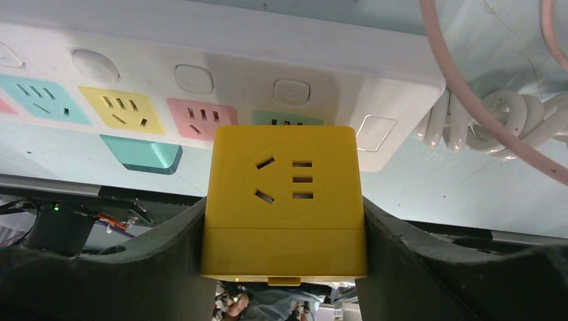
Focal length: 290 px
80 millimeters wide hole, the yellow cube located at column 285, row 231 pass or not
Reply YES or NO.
YES
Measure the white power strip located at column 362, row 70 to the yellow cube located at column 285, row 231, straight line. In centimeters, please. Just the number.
7
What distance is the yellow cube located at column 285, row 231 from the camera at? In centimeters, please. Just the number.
10
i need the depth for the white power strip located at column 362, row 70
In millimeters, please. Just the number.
108
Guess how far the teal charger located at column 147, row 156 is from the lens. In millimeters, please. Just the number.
199
